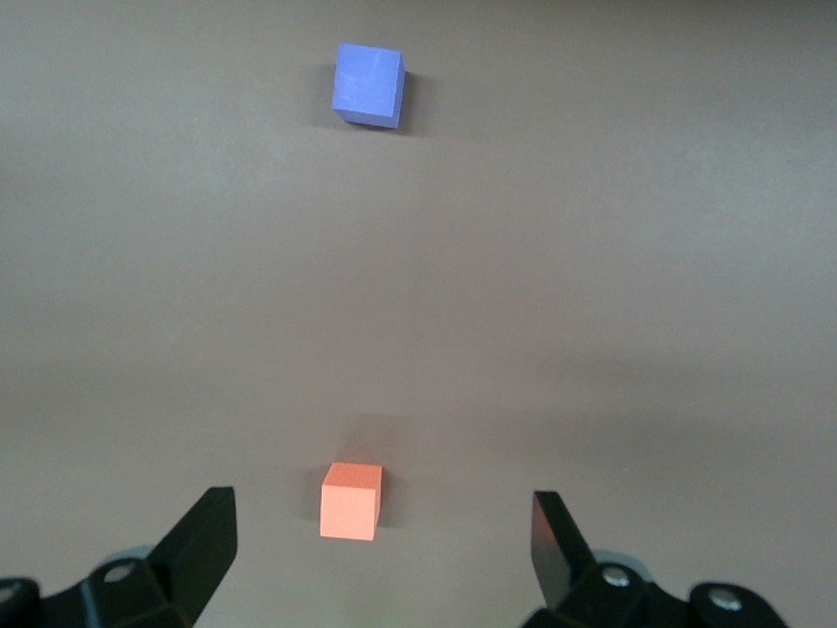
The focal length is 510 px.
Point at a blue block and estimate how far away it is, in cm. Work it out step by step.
Position in the image: (370, 72)
Opposite edges: (364, 123), (373, 47)
Apparent size = sqrt((373 - 364)^2 + (123 - 47)^2) = 77 px
True size ≈ 7.0 cm
Distance from the camera = focal length * true size / apparent size = 510 * 7.0 / 77 = 46.4 cm
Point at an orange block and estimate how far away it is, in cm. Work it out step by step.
Position in the image: (349, 506)
Opposite edges: (348, 537), (353, 463)
Apparent size = sqrt((353 - 348)^2 + (537 - 463)^2) = 74 px
True size ≈ 8.2 cm
Distance from the camera = focal length * true size / apparent size = 510 * 8.2 / 74 = 56.5 cm
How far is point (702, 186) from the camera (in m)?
0.543
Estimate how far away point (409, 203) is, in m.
0.557
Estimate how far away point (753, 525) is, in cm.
60.8
